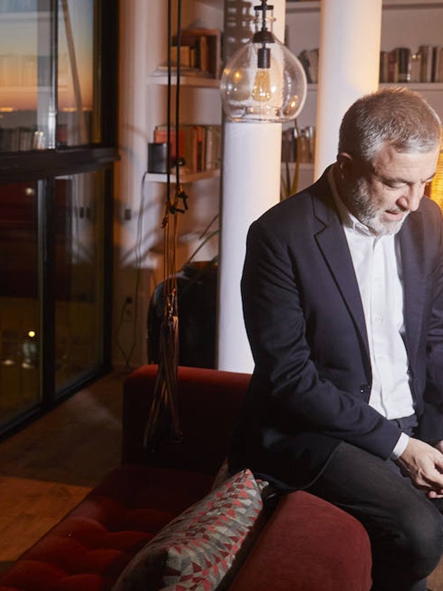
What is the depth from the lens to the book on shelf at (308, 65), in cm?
691.0
